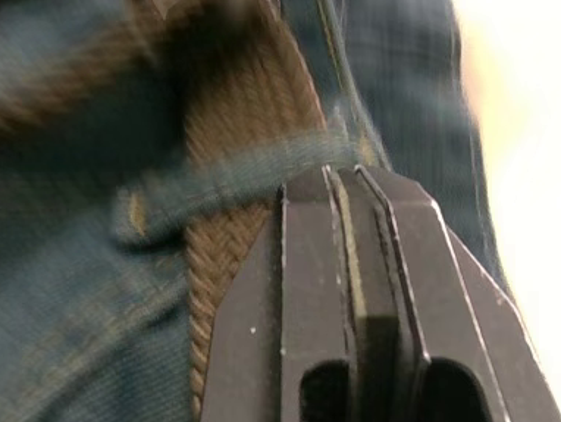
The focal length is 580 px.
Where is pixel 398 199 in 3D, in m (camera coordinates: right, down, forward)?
(0.015, -0.001, 0.072)

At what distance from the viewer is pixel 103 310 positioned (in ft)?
0.295

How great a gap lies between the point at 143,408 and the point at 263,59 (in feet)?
0.209

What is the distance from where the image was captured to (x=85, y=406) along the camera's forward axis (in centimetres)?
8.9

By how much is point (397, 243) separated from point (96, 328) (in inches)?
1.97

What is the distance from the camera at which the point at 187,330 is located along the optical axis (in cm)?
8.7

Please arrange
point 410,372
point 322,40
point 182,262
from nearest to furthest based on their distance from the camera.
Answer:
point 410,372, point 182,262, point 322,40

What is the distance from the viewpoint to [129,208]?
102 millimetres

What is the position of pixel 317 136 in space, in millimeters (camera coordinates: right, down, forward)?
(7, -13, 98)

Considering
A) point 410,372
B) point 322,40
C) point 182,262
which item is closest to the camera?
point 410,372

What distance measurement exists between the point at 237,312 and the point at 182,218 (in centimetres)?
3.8

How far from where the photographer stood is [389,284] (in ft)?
0.208

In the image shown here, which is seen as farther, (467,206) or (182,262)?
(467,206)

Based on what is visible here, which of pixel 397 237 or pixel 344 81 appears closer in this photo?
pixel 397 237

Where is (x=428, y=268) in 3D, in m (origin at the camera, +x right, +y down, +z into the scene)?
(0.017, 0.006, 0.063)

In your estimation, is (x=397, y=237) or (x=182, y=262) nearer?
(x=397, y=237)

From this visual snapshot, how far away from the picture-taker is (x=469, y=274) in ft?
0.210

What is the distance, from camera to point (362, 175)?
0.079 m

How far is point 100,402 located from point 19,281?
24 mm

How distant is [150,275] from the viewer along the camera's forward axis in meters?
0.094

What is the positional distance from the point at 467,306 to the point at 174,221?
0.053 metres

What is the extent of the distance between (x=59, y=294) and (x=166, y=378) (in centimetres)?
2.3

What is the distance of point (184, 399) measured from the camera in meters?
0.085
